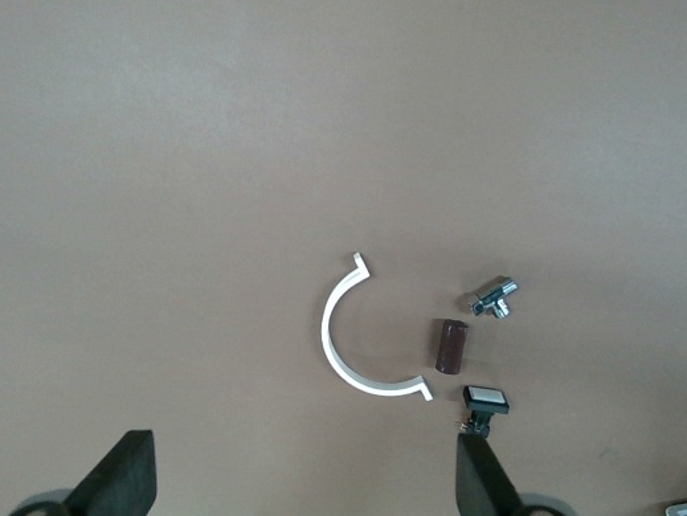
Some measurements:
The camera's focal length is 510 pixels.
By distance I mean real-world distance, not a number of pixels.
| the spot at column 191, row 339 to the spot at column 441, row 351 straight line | 311 mm |
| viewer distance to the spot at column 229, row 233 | 617 mm |
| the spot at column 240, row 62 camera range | 583 mm |
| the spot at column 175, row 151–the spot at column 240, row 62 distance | 127 mm |
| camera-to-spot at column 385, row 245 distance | 616 mm |
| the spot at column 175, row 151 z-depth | 601 mm |
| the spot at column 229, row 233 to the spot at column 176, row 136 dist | 128 mm |
